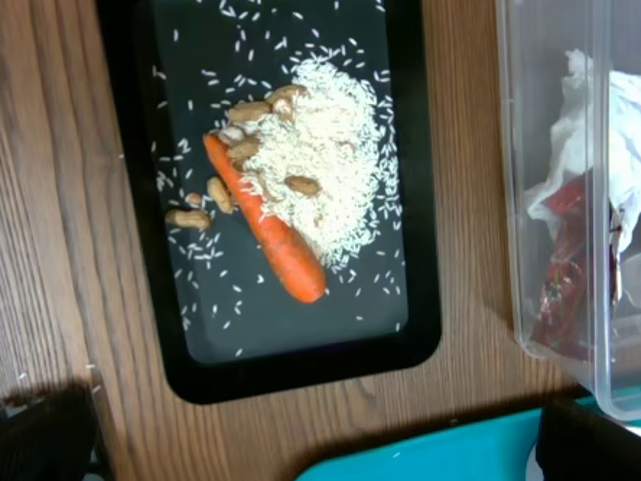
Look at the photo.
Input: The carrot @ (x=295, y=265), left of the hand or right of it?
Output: Left
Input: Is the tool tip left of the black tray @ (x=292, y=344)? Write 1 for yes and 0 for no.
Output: 0
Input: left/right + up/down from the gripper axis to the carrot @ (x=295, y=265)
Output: Left 1.5 centimeters, down 7.4 centimeters
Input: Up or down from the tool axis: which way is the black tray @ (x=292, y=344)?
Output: Down
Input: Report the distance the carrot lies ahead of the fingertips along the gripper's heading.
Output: Approx. 20.4 centimeters
